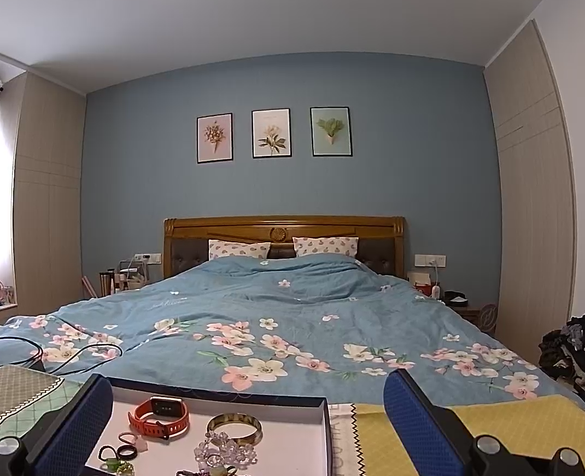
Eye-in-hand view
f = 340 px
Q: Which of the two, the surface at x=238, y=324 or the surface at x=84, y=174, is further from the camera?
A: surface at x=84, y=174
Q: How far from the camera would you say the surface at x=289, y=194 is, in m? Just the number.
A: 2.49
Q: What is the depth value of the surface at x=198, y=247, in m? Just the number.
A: 2.43
